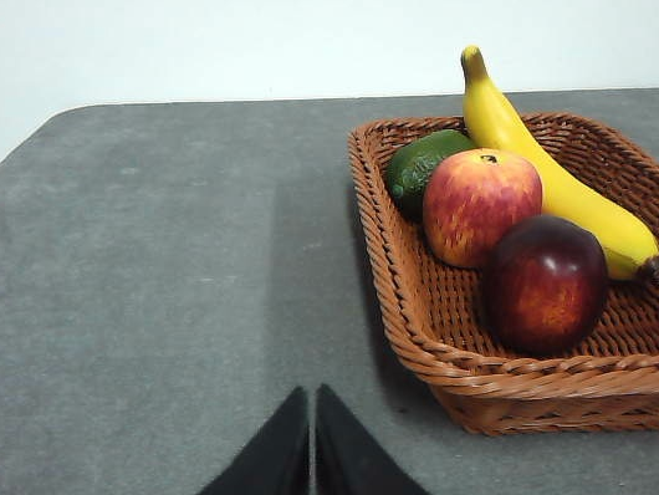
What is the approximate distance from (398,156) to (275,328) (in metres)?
0.160

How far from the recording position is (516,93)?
0.726 m

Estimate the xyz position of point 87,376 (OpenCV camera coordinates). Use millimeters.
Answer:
(-128, 68, 294)

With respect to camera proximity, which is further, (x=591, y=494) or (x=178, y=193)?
(x=178, y=193)

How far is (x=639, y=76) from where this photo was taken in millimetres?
745

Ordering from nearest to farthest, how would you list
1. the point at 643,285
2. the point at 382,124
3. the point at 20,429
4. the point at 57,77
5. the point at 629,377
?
1. the point at 629,377
2. the point at 20,429
3. the point at 643,285
4. the point at 382,124
5. the point at 57,77

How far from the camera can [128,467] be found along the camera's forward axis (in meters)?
0.246

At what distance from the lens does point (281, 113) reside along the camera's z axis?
2.199 feet

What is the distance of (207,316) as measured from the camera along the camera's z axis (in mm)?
338

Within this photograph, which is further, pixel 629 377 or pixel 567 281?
pixel 567 281

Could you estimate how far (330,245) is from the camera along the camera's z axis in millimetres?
409

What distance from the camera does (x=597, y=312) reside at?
0.277 m

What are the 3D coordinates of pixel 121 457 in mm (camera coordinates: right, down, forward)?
(-94, 95, 251)

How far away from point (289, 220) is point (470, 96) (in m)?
0.162

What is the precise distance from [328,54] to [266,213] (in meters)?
0.322

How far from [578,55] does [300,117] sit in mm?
360

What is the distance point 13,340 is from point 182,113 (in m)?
0.415

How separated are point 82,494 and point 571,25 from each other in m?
0.717

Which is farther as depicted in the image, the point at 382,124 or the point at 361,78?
the point at 361,78

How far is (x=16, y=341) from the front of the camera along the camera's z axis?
318 millimetres

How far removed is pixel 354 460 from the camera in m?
0.088

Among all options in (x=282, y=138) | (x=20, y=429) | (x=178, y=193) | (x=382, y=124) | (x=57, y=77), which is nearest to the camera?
(x=20, y=429)

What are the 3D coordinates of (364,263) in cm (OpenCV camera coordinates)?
(2.4, 1.1, 38.8)
